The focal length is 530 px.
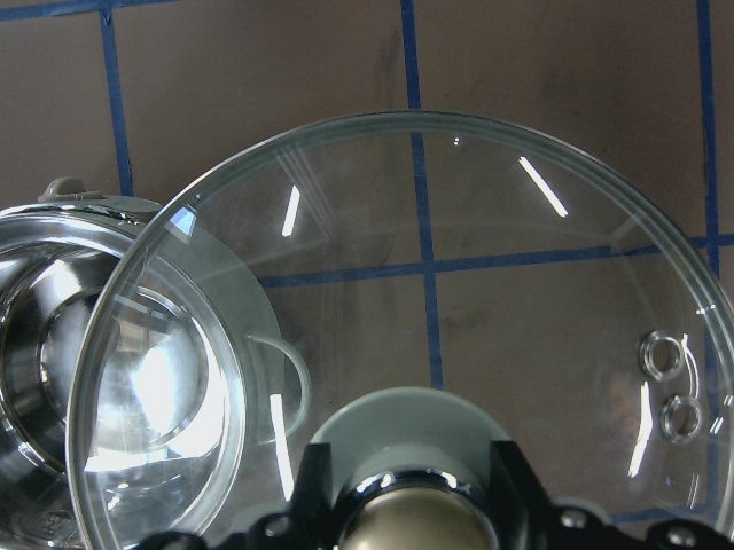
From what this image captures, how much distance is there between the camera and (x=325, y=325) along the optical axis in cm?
44.0

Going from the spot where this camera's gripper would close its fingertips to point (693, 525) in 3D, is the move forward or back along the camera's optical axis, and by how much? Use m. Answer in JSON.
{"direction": "back", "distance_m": 0.056}

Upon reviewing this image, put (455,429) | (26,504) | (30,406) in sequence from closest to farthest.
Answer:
(455,429)
(26,504)
(30,406)

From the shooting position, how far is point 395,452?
0.148 metres

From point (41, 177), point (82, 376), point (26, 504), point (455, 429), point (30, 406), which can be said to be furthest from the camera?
point (41, 177)

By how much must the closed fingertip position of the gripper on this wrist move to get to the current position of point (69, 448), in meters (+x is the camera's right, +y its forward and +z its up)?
(-0.131, 0.048, -0.010)

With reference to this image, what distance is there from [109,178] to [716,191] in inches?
19.74

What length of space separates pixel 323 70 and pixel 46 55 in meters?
0.227

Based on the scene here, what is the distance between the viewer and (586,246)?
446 mm

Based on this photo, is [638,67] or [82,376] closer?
[82,376]

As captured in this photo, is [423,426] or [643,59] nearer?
[423,426]

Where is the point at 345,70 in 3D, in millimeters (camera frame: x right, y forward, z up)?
(-23, 428, 163)

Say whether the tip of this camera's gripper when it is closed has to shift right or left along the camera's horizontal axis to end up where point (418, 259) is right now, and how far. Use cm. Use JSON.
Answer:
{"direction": "right", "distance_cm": 2.6}

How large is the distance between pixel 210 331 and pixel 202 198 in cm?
13.5

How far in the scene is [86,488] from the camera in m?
0.208

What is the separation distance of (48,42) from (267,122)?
189 mm

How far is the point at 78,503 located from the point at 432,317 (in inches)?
11.69

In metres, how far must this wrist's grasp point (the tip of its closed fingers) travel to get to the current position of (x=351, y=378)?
0.290

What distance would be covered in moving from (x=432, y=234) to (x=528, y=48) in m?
0.167

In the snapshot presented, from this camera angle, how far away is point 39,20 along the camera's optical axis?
1.397ft

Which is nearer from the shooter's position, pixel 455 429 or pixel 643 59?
pixel 455 429

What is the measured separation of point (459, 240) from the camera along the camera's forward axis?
0.441 m

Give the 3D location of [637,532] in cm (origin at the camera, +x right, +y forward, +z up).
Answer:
(20.0, 40.2, -19.9)

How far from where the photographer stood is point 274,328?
360mm

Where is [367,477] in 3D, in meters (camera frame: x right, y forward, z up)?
(-0.002, 0.139, -0.054)

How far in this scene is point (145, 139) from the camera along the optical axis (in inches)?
17.13

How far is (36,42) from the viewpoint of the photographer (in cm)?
42.8
